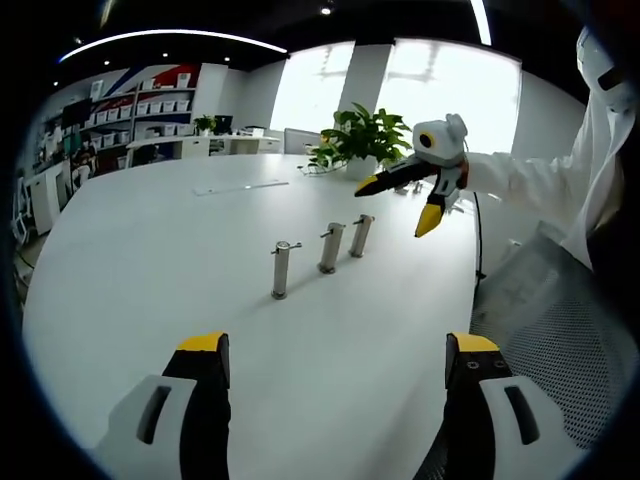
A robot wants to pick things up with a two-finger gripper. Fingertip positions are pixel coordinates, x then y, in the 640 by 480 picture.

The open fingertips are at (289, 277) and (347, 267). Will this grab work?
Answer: No

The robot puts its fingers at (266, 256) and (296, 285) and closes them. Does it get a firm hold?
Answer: Yes

